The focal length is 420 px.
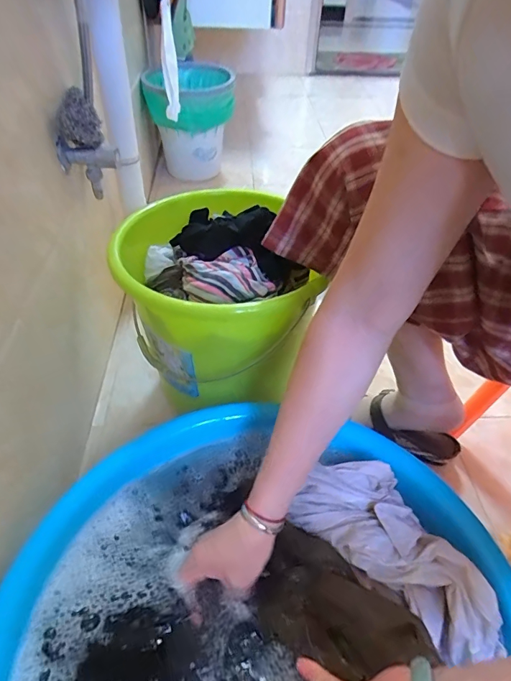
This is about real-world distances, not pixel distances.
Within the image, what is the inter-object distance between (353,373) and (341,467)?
0.455 feet

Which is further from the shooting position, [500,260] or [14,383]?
[14,383]

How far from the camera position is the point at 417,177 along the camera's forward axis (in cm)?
27.8

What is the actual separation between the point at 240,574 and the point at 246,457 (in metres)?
0.147

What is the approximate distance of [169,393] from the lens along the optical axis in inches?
29.25

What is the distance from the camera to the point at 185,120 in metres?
1.162

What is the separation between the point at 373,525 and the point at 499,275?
0.280 m

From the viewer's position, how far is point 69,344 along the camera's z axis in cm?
63.9

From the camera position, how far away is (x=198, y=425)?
0.533 metres

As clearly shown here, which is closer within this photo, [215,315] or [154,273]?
[215,315]

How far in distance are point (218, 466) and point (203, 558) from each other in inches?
4.54

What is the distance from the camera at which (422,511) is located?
474mm

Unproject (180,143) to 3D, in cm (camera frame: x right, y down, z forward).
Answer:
(-21.4, -56.3, 121.0)

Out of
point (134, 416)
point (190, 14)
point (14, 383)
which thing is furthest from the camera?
point (190, 14)

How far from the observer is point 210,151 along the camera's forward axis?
130.7 cm

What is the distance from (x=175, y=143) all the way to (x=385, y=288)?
3.440 ft

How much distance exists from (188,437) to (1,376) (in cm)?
21.8

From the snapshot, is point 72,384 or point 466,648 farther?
point 72,384

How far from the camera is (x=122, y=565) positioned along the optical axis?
44.0 cm

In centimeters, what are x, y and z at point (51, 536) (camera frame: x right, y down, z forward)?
(-21.5, 20.7, 44.3)

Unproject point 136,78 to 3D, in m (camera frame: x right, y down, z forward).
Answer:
(-0.323, -0.714, 1.157)

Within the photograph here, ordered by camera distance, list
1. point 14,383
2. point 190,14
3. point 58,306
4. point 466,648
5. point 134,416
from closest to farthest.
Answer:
point 466,648 → point 14,383 → point 58,306 → point 134,416 → point 190,14

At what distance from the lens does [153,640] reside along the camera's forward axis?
39.5 centimetres
